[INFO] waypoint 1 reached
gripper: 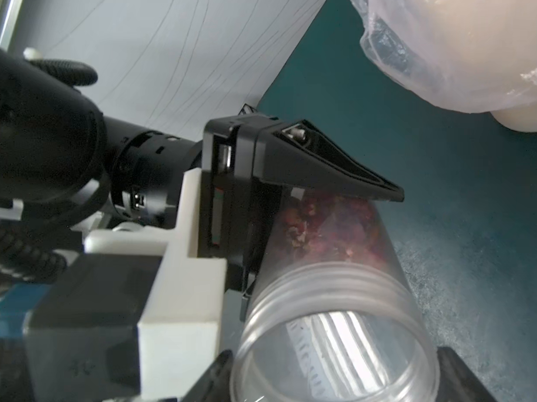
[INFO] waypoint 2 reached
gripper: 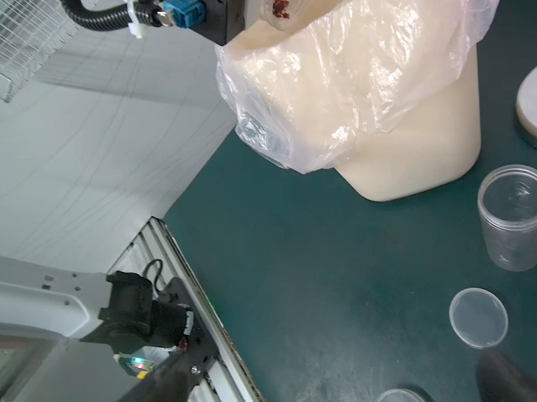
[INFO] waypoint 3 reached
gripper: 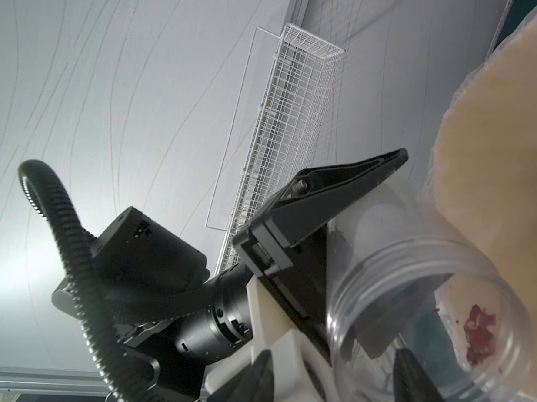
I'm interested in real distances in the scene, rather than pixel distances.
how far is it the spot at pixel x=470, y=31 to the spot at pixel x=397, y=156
57.3 cm.
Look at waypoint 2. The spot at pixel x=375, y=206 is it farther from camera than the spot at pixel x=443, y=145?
Yes.
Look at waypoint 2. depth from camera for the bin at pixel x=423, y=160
30.6 cm.
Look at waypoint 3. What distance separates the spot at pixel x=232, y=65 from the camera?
54.6 cm.
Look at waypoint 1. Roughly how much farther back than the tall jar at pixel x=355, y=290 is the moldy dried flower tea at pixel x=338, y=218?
4.6 cm.
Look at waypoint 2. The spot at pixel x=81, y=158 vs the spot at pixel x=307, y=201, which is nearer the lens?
The spot at pixel x=307, y=201.
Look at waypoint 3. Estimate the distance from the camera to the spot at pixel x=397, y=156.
16.2 cm.
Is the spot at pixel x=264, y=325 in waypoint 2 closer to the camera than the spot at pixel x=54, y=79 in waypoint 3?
Yes.
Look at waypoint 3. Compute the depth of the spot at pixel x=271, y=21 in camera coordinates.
52.5 cm.
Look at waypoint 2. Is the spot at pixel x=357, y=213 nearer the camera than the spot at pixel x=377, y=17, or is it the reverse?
The spot at pixel x=377, y=17.
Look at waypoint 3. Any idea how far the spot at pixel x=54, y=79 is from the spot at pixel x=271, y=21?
35.9 cm.
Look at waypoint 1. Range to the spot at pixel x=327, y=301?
8.5 cm.
